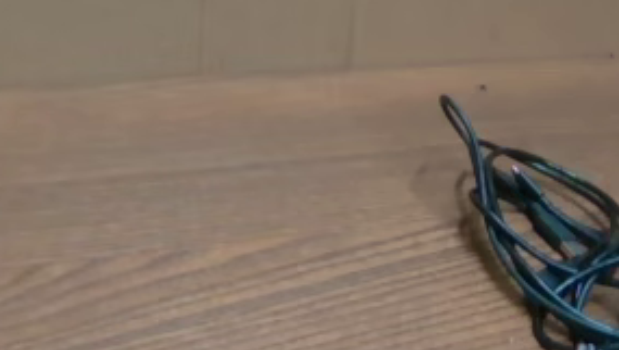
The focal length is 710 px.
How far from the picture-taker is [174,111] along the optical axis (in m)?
0.56

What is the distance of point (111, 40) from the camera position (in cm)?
59.2

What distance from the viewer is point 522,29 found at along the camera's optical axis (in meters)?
0.73

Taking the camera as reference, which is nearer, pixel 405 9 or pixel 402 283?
pixel 402 283

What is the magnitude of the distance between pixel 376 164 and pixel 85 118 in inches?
8.98

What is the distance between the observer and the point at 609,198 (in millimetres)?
492

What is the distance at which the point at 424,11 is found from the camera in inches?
27.03

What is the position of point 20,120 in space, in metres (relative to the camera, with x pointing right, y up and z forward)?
(-0.225, 0.042, 0.526)

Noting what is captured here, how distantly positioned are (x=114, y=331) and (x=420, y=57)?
1.511 feet

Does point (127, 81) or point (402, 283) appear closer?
point (402, 283)

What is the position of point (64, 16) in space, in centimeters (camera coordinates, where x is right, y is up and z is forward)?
(-20.6, 13.3, 56.8)

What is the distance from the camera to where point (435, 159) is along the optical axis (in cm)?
53.8

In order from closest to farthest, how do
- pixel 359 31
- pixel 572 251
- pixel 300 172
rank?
pixel 572 251, pixel 300 172, pixel 359 31

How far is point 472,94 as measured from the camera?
655mm

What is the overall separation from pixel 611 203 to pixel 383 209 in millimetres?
151

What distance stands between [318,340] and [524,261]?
131 mm

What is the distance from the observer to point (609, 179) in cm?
54.3

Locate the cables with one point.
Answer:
(600,253)
